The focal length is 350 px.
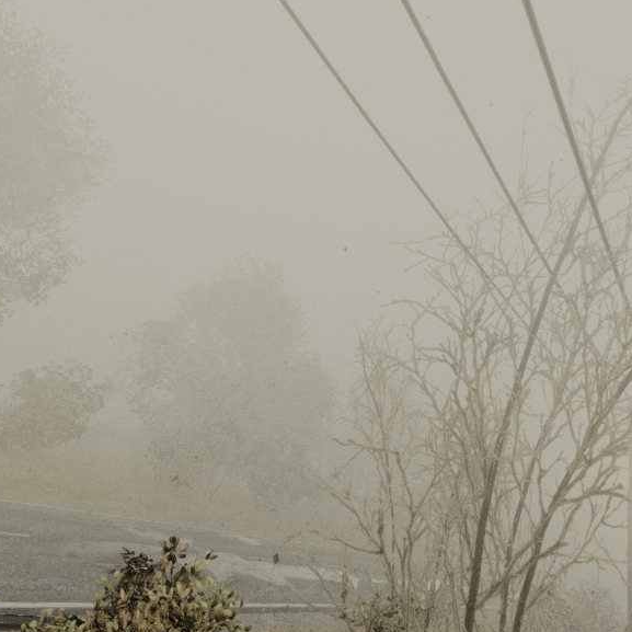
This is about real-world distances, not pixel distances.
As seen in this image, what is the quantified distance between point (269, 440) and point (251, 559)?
13417 millimetres

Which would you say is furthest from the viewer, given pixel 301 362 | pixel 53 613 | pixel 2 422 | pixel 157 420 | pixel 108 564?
pixel 301 362

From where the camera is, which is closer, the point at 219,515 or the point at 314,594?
the point at 314,594

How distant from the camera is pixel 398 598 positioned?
5.86 meters

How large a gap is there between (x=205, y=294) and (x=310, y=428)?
15.9m

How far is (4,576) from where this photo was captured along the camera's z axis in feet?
28.4

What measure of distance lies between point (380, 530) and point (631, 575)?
1657 centimetres

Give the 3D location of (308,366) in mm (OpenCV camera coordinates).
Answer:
(-692, 4663, 32369)

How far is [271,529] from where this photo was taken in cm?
2356

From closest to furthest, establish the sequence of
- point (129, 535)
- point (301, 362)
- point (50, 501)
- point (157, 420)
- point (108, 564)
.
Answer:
point (108, 564), point (129, 535), point (50, 501), point (157, 420), point (301, 362)

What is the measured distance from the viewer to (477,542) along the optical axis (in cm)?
674

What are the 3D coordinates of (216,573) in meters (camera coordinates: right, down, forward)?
(-3.62, 9.38, 12.94)

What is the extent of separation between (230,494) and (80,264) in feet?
68.5

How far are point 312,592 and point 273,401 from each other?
20196 millimetres

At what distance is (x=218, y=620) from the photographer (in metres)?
4.97

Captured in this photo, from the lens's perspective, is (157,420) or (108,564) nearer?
(108,564)

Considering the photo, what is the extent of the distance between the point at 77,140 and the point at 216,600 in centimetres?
2594

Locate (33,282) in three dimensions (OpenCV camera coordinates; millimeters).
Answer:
(-13044, -1557, 16272)

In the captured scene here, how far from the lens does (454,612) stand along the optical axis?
6.69 metres

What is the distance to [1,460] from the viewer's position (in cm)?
1739

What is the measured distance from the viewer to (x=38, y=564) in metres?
9.61

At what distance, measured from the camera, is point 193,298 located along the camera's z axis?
3238cm

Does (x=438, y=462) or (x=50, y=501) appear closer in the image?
(x=438, y=462)
